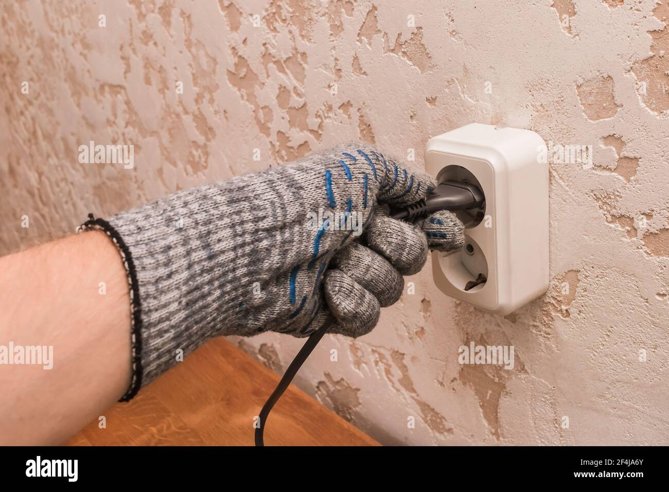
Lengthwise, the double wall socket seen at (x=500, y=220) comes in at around 0.114 m.
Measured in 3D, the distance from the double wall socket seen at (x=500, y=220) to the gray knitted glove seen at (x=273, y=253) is 0.140 m.
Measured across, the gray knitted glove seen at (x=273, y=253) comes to 0.090 m.
